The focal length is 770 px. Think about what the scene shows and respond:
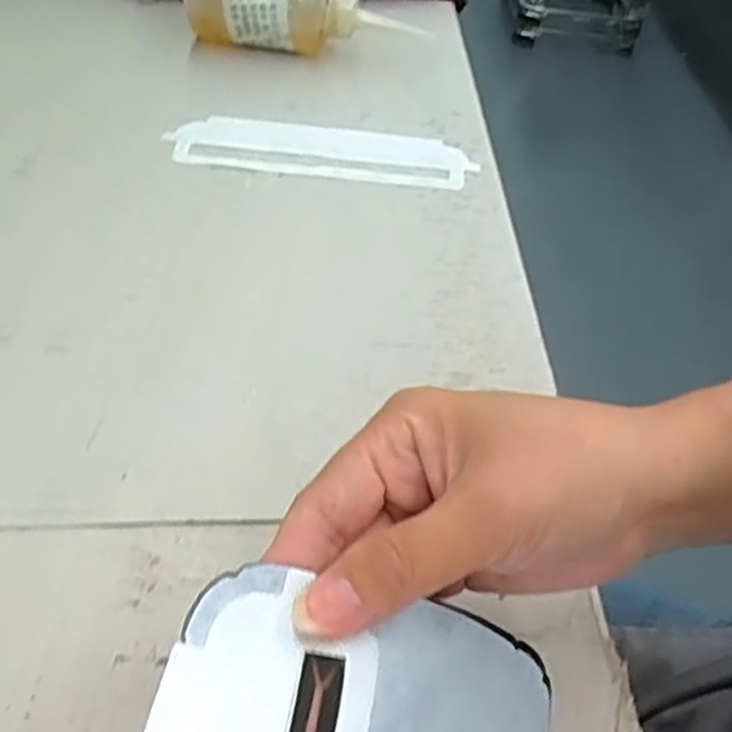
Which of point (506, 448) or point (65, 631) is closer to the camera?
point (506, 448)

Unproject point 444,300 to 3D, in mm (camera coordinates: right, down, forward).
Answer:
(41, -34, 398)

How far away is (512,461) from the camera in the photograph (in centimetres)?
20.5

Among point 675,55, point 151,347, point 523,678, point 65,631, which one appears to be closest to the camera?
point 523,678

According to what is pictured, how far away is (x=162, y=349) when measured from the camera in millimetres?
360

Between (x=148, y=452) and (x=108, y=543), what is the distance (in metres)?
0.042

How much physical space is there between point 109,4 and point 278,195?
257 millimetres

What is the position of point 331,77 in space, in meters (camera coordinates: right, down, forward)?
(-0.024, -0.199, 0.529)

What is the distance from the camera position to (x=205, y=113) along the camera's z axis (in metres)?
0.487

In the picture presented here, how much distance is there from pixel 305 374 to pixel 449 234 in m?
0.132

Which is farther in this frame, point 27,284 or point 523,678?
point 27,284

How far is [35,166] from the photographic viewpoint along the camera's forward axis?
44.5 centimetres

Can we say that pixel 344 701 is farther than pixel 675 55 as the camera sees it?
No

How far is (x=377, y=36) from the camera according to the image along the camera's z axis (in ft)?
1.746

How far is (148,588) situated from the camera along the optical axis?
290mm

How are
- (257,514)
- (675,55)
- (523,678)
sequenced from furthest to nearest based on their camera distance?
(675,55)
(257,514)
(523,678)

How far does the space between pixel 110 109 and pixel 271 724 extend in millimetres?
416

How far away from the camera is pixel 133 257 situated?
40.2 centimetres

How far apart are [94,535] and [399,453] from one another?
5.91 inches

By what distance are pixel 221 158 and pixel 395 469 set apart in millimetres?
307

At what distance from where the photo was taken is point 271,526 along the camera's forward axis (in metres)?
0.308

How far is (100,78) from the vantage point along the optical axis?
512mm

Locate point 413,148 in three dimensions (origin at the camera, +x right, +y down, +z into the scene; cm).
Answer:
(3.0, -13.6, 48.1)
